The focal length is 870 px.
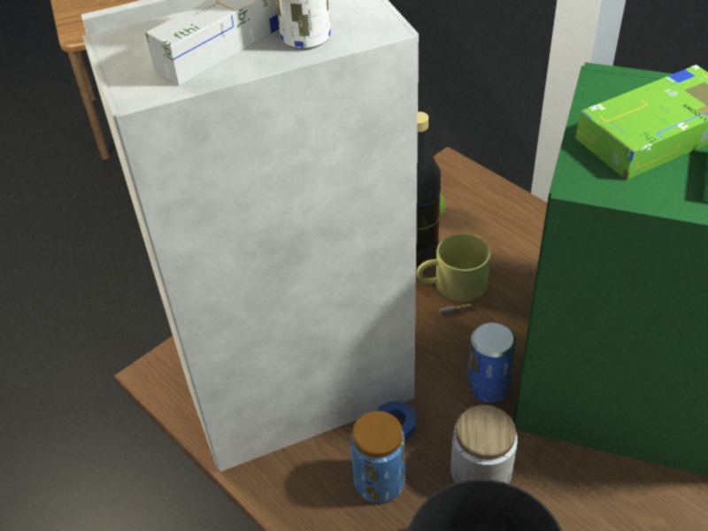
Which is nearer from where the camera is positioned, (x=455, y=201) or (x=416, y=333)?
(x=416, y=333)

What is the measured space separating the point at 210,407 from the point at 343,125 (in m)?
0.46

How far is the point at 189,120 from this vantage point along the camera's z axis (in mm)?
865

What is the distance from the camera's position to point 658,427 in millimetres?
1210

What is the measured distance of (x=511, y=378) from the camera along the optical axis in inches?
54.63

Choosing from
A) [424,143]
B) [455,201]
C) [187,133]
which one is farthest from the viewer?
[455,201]

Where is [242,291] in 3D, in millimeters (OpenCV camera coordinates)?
(-136, 32, 1056)

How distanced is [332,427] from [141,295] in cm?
141.4

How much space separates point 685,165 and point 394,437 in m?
0.51

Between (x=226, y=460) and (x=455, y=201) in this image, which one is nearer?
(x=226, y=460)

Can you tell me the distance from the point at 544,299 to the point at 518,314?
0.38 metres

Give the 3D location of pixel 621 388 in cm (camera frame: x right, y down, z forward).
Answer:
(36.2, 16.6, 117.5)

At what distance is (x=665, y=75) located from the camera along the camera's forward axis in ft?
3.74

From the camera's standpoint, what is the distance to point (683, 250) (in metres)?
0.98

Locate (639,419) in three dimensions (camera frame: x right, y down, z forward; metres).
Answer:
(0.397, 0.214, 1.209)

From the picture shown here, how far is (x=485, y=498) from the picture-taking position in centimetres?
116.3

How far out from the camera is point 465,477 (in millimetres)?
1221

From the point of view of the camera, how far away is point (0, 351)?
247.2 centimetres

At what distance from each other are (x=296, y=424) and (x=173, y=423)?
20.8cm

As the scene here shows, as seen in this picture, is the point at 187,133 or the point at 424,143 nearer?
the point at 187,133

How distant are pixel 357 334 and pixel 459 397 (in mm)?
257

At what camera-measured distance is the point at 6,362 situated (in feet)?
8.02

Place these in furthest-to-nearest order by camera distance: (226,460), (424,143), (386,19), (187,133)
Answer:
1. (424,143)
2. (226,460)
3. (386,19)
4. (187,133)
